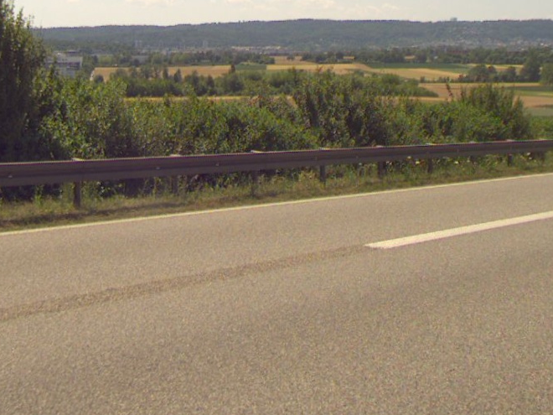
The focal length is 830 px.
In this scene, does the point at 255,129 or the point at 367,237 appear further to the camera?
the point at 255,129

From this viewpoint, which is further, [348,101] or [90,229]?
[348,101]

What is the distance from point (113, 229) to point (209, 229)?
1187mm

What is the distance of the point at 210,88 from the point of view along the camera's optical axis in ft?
63.9

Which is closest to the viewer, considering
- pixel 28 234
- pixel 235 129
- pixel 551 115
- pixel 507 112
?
pixel 28 234

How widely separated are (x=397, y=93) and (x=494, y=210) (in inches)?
563

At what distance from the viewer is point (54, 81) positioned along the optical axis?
1617cm

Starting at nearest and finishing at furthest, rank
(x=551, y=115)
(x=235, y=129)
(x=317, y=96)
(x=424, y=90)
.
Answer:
1. (x=235, y=129)
2. (x=317, y=96)
3. (x=424, y=90)
4. (x=551, y=115)

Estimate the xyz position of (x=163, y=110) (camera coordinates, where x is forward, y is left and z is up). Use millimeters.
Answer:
(18903, 2581, 2132)

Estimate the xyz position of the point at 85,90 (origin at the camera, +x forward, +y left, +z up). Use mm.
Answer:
(17096, 3997, 2356)

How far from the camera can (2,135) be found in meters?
14.5

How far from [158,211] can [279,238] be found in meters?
2.72

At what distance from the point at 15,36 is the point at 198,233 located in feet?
23.3

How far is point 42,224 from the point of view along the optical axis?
1045 centimetres

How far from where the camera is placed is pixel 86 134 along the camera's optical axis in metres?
15.6

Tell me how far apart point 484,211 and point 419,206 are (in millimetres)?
975

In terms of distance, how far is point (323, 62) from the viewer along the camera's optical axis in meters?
24.0

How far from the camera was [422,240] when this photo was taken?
32.4 feet

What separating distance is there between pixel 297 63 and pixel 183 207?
1279 cm

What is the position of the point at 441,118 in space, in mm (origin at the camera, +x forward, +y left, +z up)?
(26946, -5016, 2712)

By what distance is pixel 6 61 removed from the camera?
14652 mm

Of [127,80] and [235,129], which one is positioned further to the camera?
[235,129]

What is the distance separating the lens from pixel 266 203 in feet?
43.4
